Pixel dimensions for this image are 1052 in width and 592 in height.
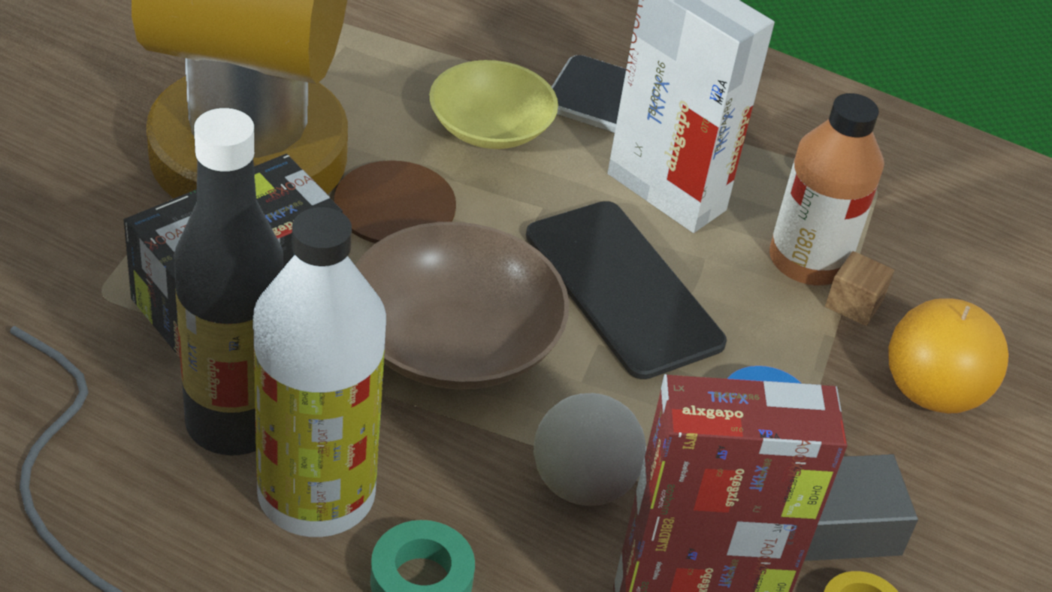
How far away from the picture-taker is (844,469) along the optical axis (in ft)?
3.23

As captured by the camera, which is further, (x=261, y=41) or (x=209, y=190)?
(x=261, y=41)

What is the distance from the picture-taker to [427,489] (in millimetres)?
991

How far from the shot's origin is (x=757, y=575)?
88.0cm

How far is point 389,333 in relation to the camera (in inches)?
42.01

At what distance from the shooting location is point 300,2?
3.362ft

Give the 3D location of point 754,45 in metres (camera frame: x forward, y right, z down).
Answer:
(1.074, 0.148, -0.163)

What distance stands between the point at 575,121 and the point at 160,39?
0.33 meters

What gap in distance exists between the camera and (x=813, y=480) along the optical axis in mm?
822

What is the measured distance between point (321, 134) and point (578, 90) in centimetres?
21.7

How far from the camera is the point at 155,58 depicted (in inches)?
49.26

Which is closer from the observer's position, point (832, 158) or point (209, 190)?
point (209, 190)

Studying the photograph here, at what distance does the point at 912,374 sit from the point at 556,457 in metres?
0.25

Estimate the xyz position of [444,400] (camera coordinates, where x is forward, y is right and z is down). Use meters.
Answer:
(1.041, -0.051, 0.066)

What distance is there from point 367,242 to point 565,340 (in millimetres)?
157

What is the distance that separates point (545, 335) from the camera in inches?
41.80

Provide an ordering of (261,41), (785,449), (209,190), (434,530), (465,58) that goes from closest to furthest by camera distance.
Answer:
(785,449) → (209,190) → (434,530) → (261,41) → (465,58)
